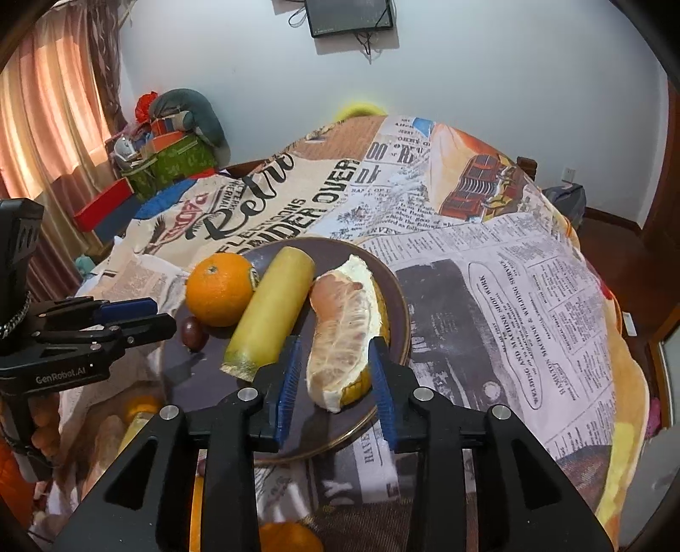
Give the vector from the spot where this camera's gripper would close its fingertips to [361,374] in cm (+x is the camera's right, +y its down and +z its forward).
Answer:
(1.5, 1.3, 0.4)

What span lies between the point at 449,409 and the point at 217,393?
15.7cm

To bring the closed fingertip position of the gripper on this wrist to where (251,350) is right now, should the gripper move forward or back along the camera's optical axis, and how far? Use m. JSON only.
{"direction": "forward", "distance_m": 0.022}

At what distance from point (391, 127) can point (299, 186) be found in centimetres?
25.2

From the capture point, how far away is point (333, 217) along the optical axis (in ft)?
1.053

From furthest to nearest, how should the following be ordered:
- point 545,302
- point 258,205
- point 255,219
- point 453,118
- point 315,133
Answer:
point 453,118
point 315,133
point 258,205
point 255,219
point 545,302

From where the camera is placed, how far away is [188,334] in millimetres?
186

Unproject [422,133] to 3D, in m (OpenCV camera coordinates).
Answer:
(0.186, -0.304, 0.456)

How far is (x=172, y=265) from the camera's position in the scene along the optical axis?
0.891 feet

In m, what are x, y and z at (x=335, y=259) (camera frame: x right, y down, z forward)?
(0.003, -0.019, 0.223)

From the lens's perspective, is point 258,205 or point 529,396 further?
point 258,205

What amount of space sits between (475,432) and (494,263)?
18.6 cm

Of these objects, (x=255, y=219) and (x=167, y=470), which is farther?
(x=255, y=219)

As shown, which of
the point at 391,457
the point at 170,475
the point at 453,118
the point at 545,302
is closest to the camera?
the point at 170,475

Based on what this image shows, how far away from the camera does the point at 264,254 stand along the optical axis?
0.807 feet

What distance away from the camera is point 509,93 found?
0.826 meters

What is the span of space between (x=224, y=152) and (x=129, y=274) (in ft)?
5.057

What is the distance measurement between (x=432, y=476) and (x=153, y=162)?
1.678 meters

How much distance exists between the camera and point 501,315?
172mm

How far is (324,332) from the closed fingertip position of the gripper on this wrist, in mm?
40

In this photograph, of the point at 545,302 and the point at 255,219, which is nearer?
the point at 545,302

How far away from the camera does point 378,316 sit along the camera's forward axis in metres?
0.155

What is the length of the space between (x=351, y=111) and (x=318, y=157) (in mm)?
947

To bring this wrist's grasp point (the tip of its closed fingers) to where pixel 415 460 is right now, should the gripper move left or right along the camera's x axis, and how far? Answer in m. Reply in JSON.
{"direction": "right", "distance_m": 0.044}

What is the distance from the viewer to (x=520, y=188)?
32.4cm

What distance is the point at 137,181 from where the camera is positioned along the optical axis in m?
1.235

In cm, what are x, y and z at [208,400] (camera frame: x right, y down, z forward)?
(-8.8, 8.4, 15.9)
